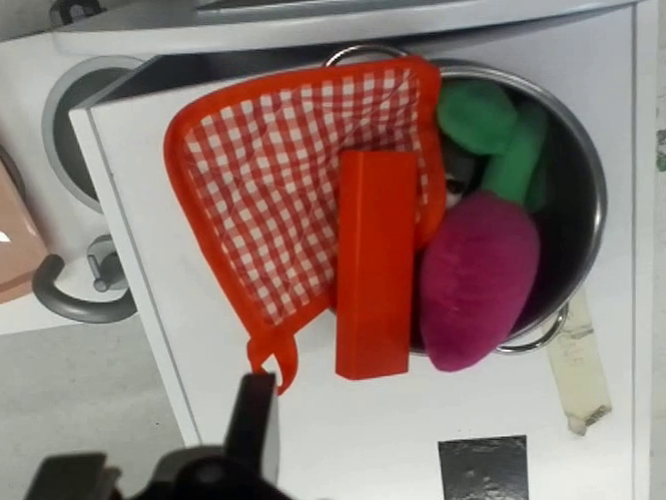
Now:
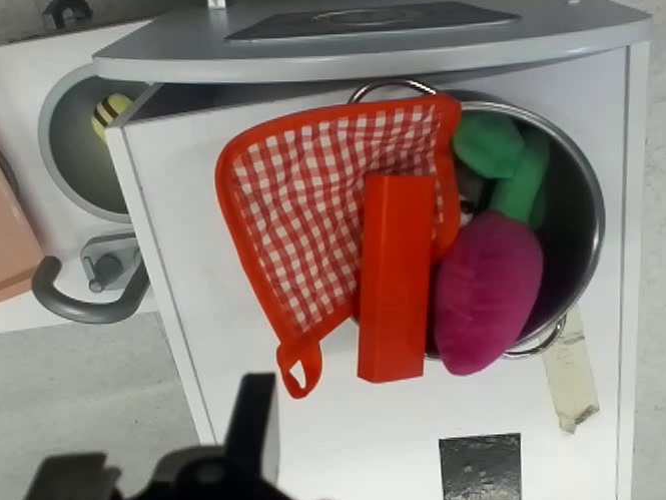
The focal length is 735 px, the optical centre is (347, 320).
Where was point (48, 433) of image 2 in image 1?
[70, 435]
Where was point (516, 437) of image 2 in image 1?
[521, 439]
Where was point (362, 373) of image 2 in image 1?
[340, 369]
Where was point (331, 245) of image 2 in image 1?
[305, 230]
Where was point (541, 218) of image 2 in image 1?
[540, 202]
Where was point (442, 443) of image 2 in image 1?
[441, 446]
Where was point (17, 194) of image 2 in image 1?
[22, 192]
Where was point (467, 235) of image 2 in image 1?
[453, 218]
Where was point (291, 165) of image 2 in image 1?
[252, 140]
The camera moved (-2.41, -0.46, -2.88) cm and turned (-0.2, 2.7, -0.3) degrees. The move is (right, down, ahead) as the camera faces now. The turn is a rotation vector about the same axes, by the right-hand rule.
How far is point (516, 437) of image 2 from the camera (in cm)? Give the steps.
Match in image 1: (521, 439)
Lens distortion: small
Corrected for the turn = (521, 439) rotated by (0.2, -2.7, 0.3) degrees = (484, 436)
Disparity in x = 484 - 516 = -32 px
Pixels from centre = 484 - 347 = 137 px
Depth = (focal length * move right - pixels from centre * move ahead) / disparity = (735 * (-2.41) - 137 * (-2.88)) / (-32) = (-1771.35 - (-394.56)) / (-32) = -1376.79 / (-32) = 43.0 cm
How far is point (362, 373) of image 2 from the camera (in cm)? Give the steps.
Match in image 1: (340, 369)
Lens distortion: small
Corrected for the turn = (340, 369) rotated by (0.2, -2.7, 0.3) degrees = (305, 366)
Disparity in x = 305 - 362 = -57 px
Pixels from centre = 305 - 347 = -42 px
Depth = (focal length * move right - pixels from centre * move ahead) / disparity = (735 * (-2.41) - (-42) * (-2.88)) / (-57) = (-1771.35 - 120.96) / (-57) = -1892.31 / (-57) = 33.2 cm
